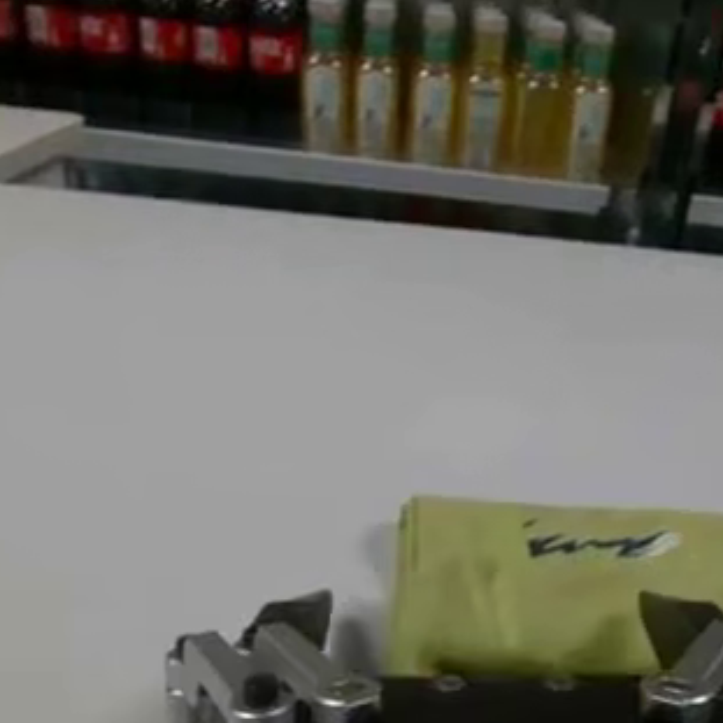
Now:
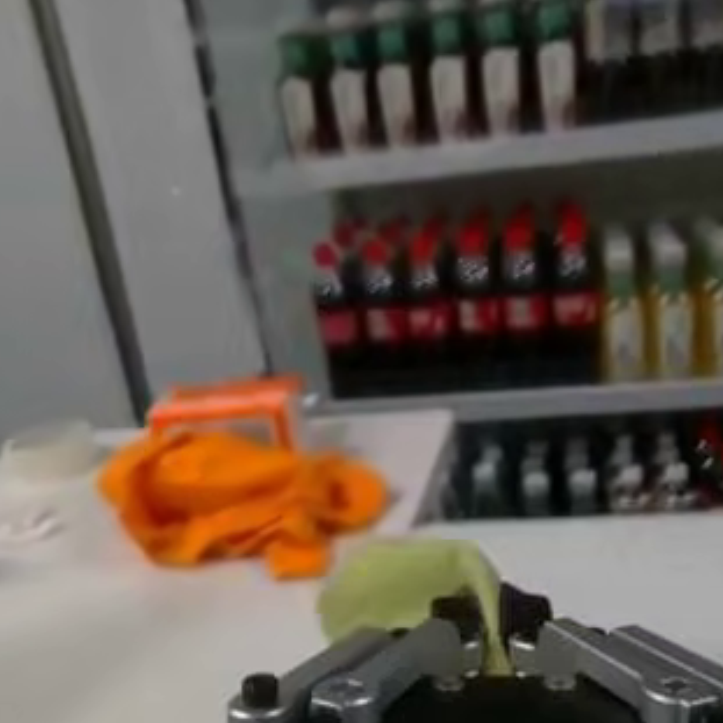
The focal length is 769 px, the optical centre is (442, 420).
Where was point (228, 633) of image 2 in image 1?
out of view
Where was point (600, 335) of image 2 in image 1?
[299, 91]
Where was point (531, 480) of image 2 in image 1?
hidden
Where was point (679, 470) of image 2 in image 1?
hidden
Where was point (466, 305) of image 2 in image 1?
[146, 23]
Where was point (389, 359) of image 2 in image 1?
[54, 72]
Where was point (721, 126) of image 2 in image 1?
out of view
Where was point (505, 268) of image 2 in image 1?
out of view
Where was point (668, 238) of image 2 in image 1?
out of view
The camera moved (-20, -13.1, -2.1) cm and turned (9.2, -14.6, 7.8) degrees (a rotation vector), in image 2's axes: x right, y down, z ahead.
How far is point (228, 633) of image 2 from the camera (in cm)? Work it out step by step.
Same point in image 1: out of view, so can't triangulate
Estimated depth ≈ 55.9 cm
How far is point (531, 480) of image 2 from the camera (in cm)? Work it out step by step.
Same point in image 1: hidden, so can't triangulate
Estimated depth ≈ 120.7 cm
